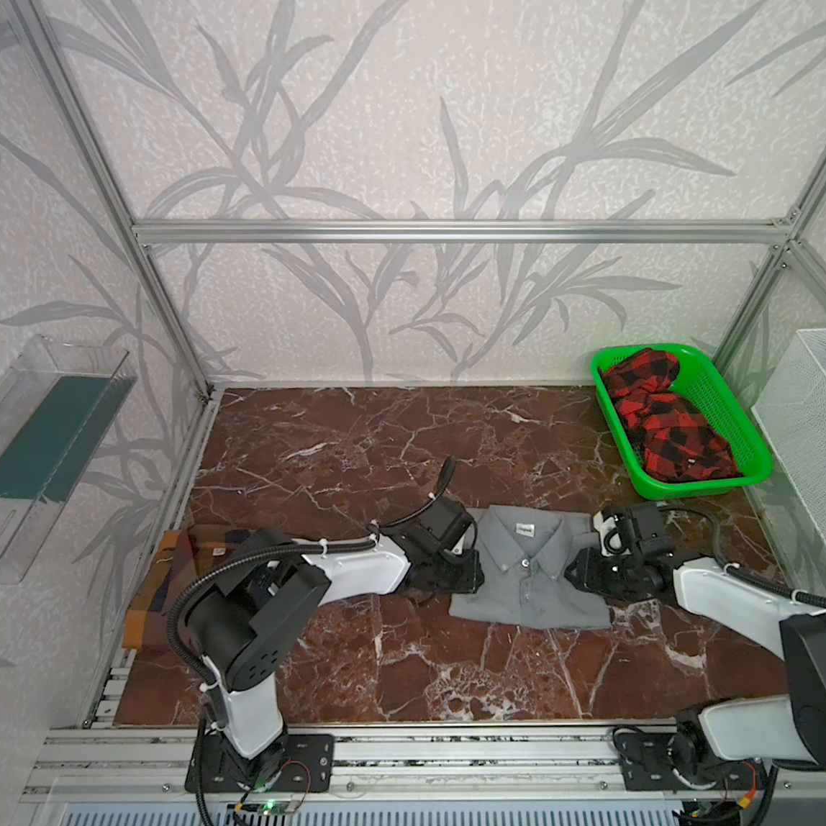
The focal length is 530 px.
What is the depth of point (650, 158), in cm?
89.8
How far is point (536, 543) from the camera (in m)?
0.952
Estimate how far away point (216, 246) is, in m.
1.011
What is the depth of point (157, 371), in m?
1.105
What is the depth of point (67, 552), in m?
0.839
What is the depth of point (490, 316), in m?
1.153
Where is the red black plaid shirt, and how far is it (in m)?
(673, 441), 1.067 m
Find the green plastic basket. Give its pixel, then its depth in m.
(698, 382), 1.182 m
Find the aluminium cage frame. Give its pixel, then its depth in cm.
(147, 234), 96.2 cm
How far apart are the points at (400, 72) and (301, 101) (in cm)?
16.1
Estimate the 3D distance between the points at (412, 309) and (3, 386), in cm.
71.0
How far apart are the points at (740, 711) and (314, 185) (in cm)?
98.4
